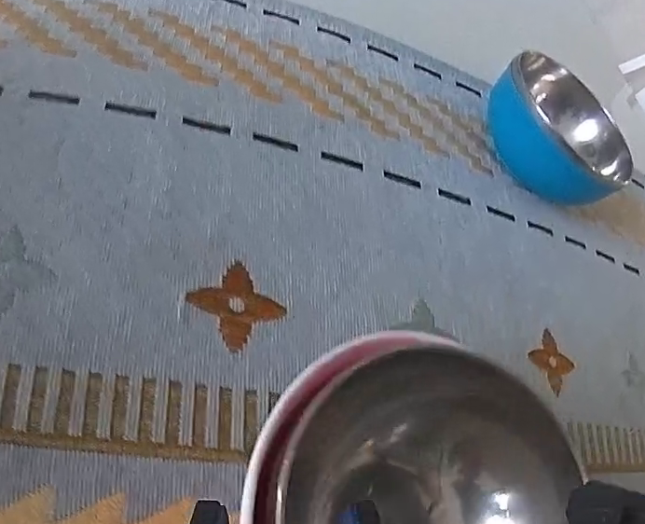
Query: Out of the patterned cloth at x=100, y=234 and pixel x=591, y=230, which one is the farther away?
Result: pixel x=591, y=230
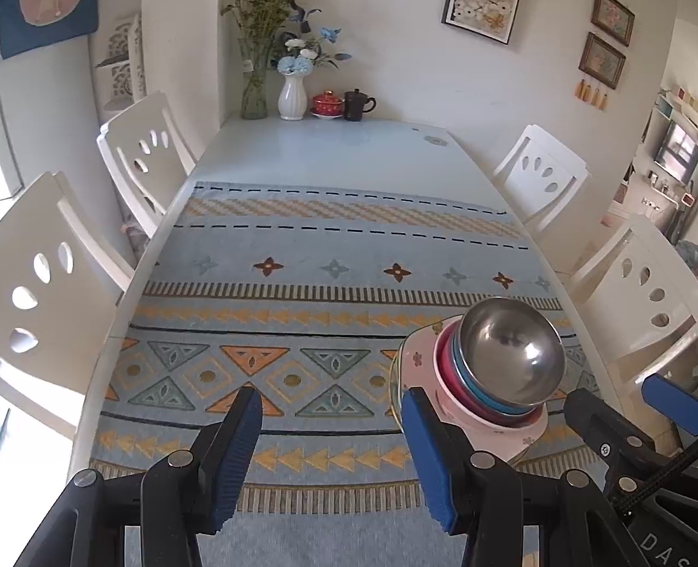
Query: Out of the shiny round steel bowl at x=513, y=355 and pixel x=65, y=230, which one is the farther away?
Result: pixel x=65, y=230
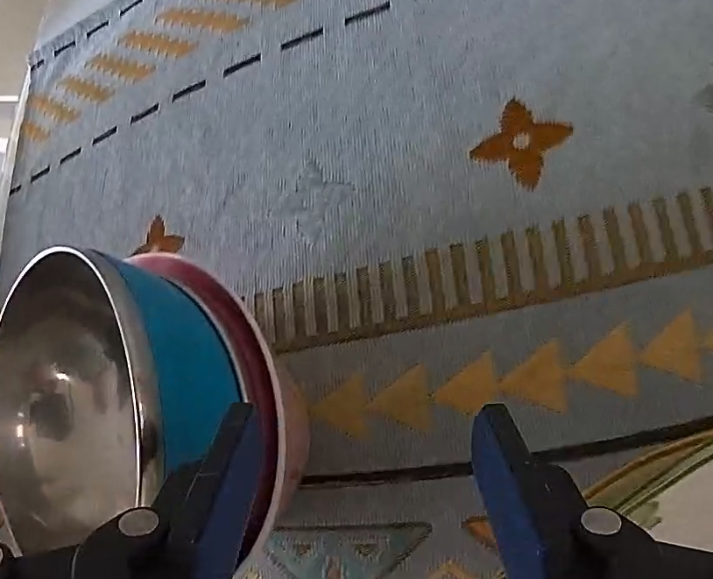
Query: Out of the blue bowl at x=180, y=360 and the patterned runner at x=531, y=28, which one is the farther away?
Result: the patterned runner
